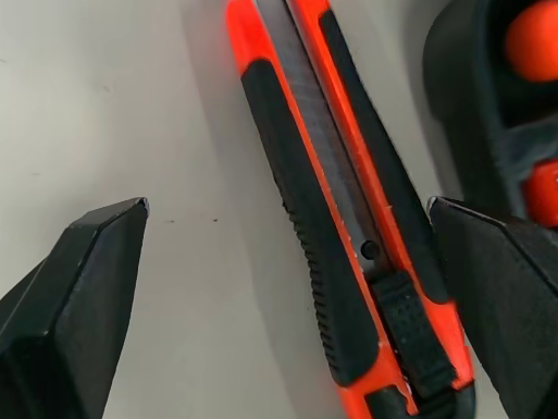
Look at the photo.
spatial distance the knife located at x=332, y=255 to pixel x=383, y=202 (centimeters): 2.0
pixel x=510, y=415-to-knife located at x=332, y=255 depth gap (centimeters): 4.2
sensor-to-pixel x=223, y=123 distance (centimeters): 12.1
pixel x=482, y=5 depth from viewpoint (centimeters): 10.9
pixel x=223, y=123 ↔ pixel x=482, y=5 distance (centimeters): 7.3
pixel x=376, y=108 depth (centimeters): 13.0
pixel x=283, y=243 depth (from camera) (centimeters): 12.4
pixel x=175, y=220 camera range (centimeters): 11.9
